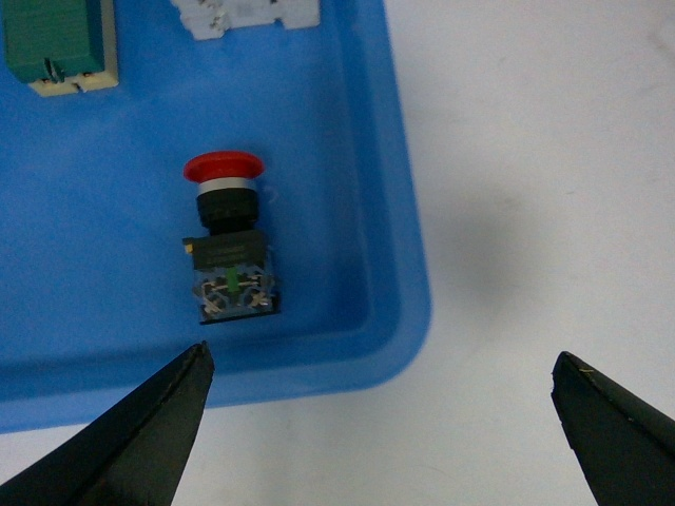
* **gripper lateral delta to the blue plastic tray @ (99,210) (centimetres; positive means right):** -13.7
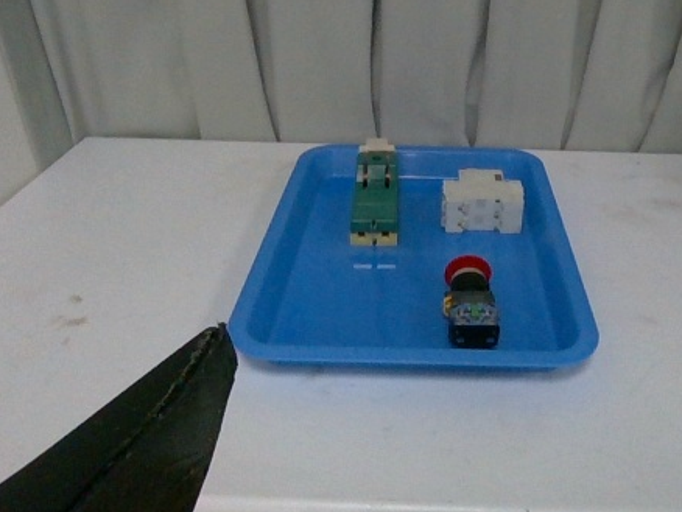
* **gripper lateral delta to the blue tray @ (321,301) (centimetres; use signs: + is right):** -9.0
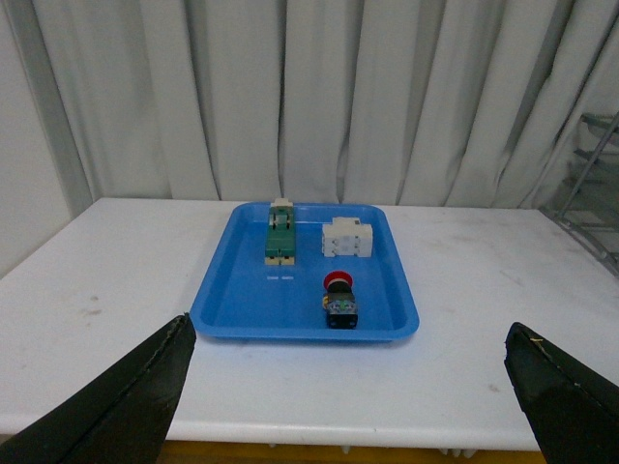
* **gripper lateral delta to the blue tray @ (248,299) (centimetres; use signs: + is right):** -9.0
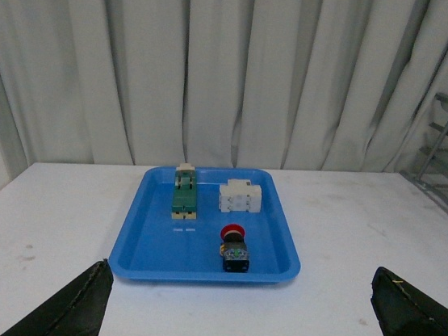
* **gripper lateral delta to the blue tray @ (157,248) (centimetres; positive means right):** -9.0
